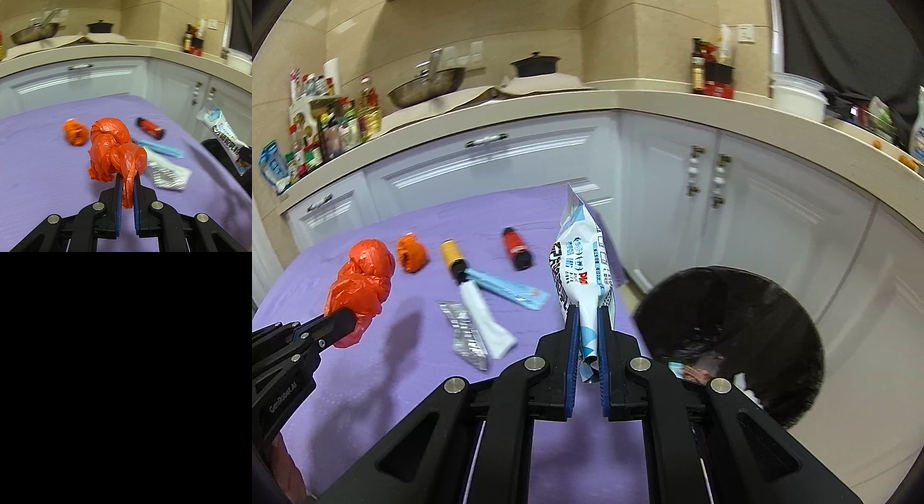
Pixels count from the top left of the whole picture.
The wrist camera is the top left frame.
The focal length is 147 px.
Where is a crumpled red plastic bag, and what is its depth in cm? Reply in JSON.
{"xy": [115, 147], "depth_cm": 12.8}
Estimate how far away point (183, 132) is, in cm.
33.0
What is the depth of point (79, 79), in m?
0.628
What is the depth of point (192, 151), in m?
0.274
